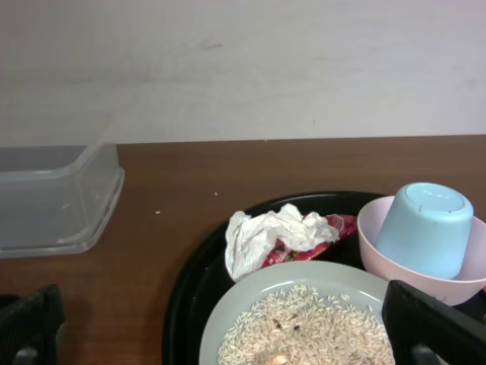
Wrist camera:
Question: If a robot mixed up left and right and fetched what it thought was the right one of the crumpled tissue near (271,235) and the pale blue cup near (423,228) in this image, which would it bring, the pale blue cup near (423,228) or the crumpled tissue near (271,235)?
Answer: The crumpled tissue

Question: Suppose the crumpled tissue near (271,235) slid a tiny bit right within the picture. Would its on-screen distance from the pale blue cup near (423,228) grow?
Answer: No

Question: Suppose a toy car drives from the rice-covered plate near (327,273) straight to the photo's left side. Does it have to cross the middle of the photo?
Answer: Yes

